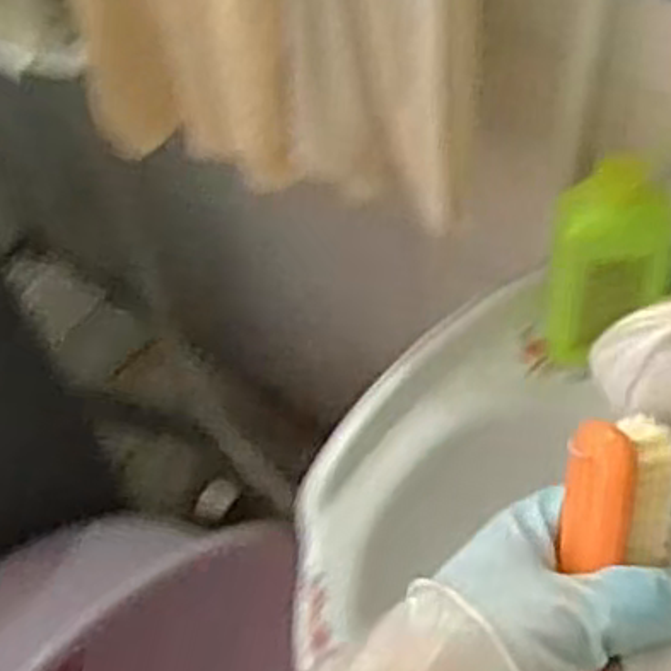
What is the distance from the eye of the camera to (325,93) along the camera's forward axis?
0.649 meters

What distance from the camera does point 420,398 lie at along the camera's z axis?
29.42 inches

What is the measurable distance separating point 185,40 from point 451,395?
0.296 metres

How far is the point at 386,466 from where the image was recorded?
2.388 feet

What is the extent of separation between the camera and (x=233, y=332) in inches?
53.69

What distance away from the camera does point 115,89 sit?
2.588 feet

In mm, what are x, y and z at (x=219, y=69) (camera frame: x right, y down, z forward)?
(-75, -173, 705)

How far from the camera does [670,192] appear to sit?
2.080 ft

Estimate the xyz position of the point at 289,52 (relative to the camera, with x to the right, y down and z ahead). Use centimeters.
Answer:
(-2.7, -16.6, 63.0)

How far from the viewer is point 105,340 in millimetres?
1839

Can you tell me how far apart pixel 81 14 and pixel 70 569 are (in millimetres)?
477

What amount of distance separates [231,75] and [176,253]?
634mm

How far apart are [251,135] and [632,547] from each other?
42.5cm

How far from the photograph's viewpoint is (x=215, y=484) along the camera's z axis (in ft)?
5.017

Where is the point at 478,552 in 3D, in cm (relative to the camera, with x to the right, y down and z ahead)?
(5.1, 7.5, 38.9)

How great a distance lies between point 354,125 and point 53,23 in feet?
0.820

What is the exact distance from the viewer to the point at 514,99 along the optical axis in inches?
26.80
